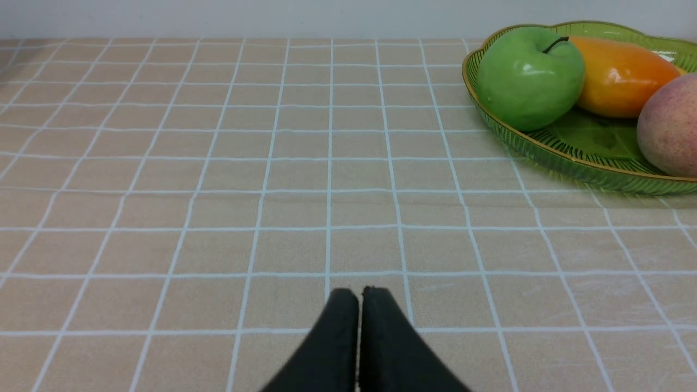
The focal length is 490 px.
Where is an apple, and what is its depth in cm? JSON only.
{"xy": [531, 77], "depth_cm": 36.3}
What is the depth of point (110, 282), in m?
0.284
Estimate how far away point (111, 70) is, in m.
0.482
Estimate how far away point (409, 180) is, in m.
0.363
